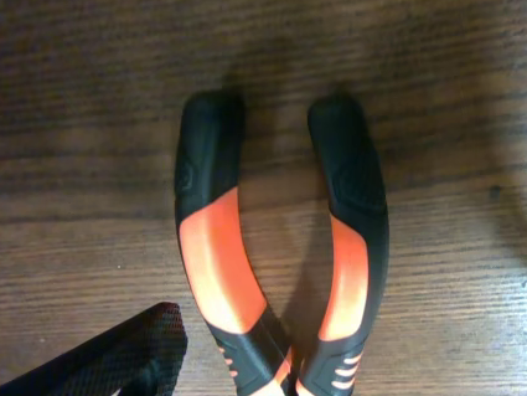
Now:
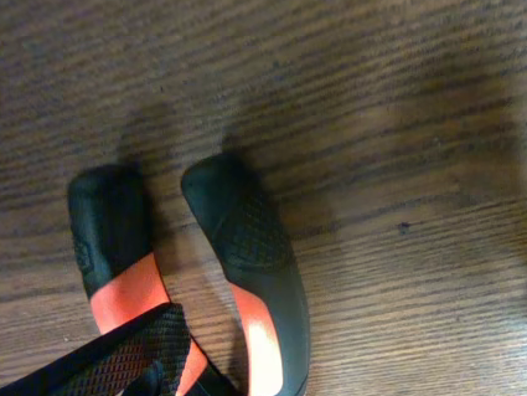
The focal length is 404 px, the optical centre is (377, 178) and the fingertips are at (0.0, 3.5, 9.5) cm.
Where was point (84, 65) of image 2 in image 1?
out of view
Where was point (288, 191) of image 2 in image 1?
[393, 142]
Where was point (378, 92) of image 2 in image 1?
[502, 58]
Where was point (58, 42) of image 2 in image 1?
out of view
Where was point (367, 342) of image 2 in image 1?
[431, 299]
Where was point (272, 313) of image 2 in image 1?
[368, 255]
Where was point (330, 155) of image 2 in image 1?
[441, 112]
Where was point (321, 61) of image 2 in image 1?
[455, 20]
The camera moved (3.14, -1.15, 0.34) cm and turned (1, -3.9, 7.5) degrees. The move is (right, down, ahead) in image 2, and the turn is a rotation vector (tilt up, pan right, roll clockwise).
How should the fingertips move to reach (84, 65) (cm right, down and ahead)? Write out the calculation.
Same point in image 1: out of view, so can't triangulate
Estimated depth: about 9.5 cm
Right of the camera = (x - centre x) * depth / focal length = (84 - 377) * 9.5 / 404 = -6.9 cm
Down from the camera = (y - centre y) * depth / focal length = (65 - 178) * 9.5 / 404 = -2.7 cm
Offset = (right, down, depth) - fingertips = (-6.9, -2.7, 9.5) - (0.0, 3.5, 9.5) = (-6.9, -6.2, 0.0) cm
Between the fingers? no
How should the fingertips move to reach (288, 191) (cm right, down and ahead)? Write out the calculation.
Same point in image 1: (393, 142)
Lens distortion: small
Without the rotation = (393, 142) rotated by (-1, 3.9, -7.5) degrees = (416, 145)
Parallax in x = 416 - 288 = 128 px
Pixels from centre = 416 - 377 = 39 px
Depth = (focal length * move right - pixels from centre * move ahead) / parallax = (404 * 3.14 - 39 * 0.34) / 128 = (1268.56 - 13.26) / 128 = 1255.3 / 128 = 9.8 cm
Right of the camera = (x - centre x) * depth / focal length = (288 - 377) * 9.8 / 404 = -2.2 cm
Down from the camera = (y - centre y) * depth / focal length = (191 - 178) * 9.8 / 404 = 0.3 cm
Offset = (right, down, depth) - fingertips = (-2.2, 0.3, 9.8) - (0.0, 3.5, 9.5) = (-2.2, -3.2, 0.3) cm
Between the fingers? no
